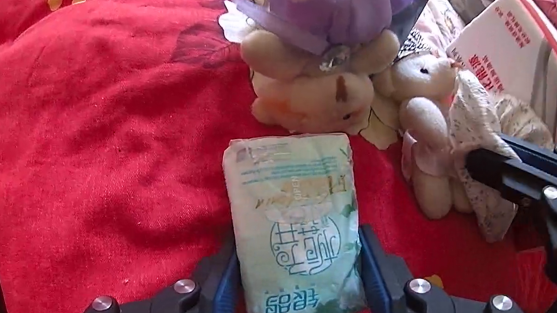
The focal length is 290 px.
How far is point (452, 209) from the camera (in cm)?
15.1
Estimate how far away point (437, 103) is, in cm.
15.0
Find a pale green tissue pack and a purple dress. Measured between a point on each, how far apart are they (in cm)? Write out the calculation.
Pale green tissue pack: at (296, 232), depth ≈ 9.6 cm
Purple dress: at (320, 36), depth ≈ 9.7 cm
Offset in the image plane ≈ 7.0 cm
Depth offset = 9.7 - 9.6 = 0.1 cm
Total distance = √(offset in the image plane² + depth offset²) = √(7.0² + 0.1²) = 7.0 cm
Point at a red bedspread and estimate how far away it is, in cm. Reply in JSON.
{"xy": [72, 120], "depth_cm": 10.8}
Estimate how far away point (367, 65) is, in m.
0.121
